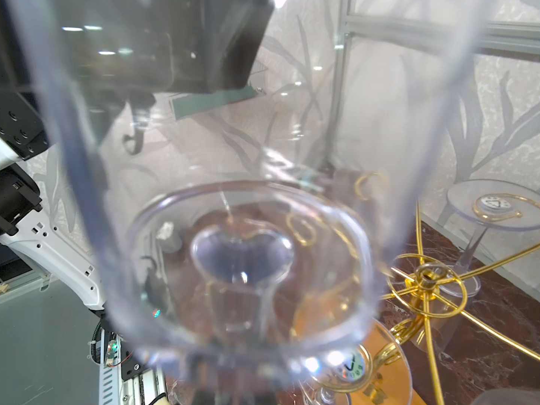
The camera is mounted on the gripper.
- What depth would a depth sensor at the camera report for the spot at (x=368, y=362)?
A: 7.4 cm B: 4.8 cm C: 11.4 cm D: 17.4 cm
- D
- What depth would a depth sensor at the camera report for the spot at (x=410, y=116)?
A: 106.0 cm B: 58.8 cm
- B
- What depth would a depth sensor at the camera report for the spot at (x=131, y=385)?
A: 44.5 cm B: 25.1 cm
- A
- What depth would a depth sensor at the camera report for the spot at (x=484, y=397)?
A: 28.9 cm B: 52.0 cm C: 16.1 cm
- C
- What depth would a depth sensor at the camera report for the spot at (x=145, y=376)?
A: 71.9 cm B: 178.6 cm C: 113.4 cm D: 45.7 cm
- D
